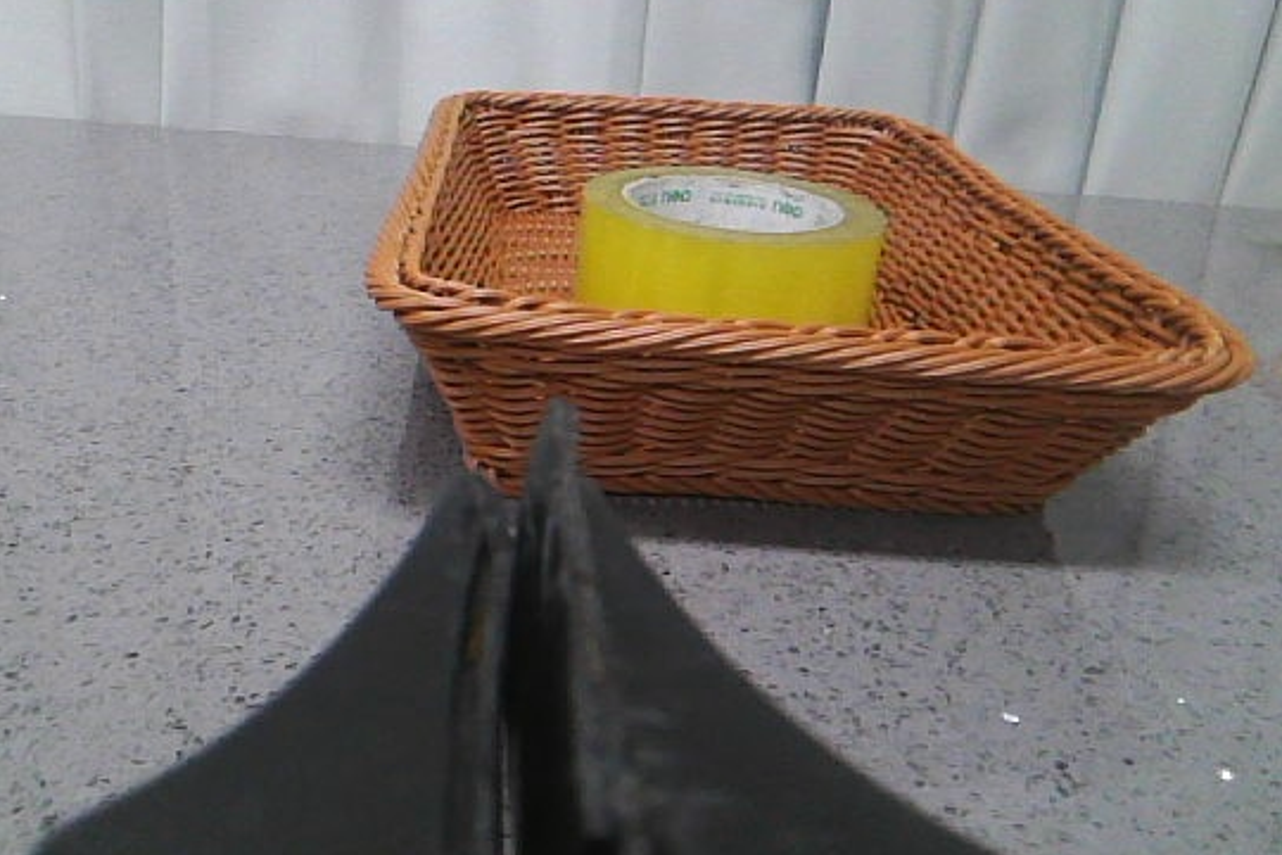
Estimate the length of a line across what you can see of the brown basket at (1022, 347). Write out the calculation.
True size: about 23.8 cm
Opposite edges: (369, 284), (1225, 325)
Size in pixels = sqrt((1225 - 369)^2 + (325 - 284)^2) = 857 px
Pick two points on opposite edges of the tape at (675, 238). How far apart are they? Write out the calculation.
True size: about 10.3 cm
Opposite edges: (579, 230), (877, 257)
Size in pixels = sqrt((877 - 579)^2 + (257 - 230)^2) = 299 px
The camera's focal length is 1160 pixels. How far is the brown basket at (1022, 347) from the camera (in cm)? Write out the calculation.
Distance from the camera = focal length * true size / size in pixels = 1160 * 23.8 / 857 = 32.2 cm
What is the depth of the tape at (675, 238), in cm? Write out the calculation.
Distance from the camera = focal length * true size / size in pixels = 1160 * 10.3 / 299 = 40.0 cm
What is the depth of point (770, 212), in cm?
46.3
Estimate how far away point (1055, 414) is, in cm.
31.2
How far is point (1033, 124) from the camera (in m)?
0.786
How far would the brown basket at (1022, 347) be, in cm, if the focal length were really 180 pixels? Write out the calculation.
Distance from the camera = focal length * true size / size in pixels = 180 * 23.8 / 857 = 5.0 cm
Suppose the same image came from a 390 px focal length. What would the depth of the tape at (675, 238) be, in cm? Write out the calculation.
Distance from the camera = focal length * true size / size in pixels = 390 * 10.3 / 299 = 13.4 cm
